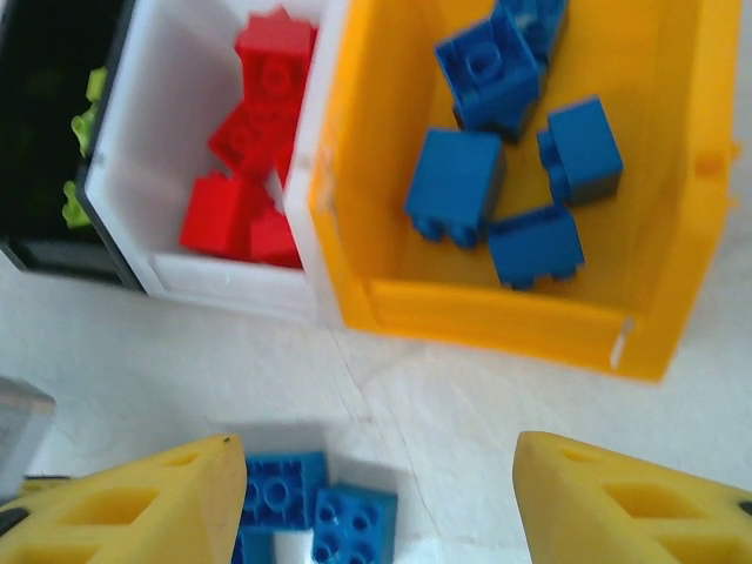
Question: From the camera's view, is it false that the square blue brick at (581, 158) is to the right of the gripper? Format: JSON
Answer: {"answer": "no"}

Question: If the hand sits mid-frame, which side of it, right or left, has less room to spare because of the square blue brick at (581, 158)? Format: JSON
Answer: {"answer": "right"}

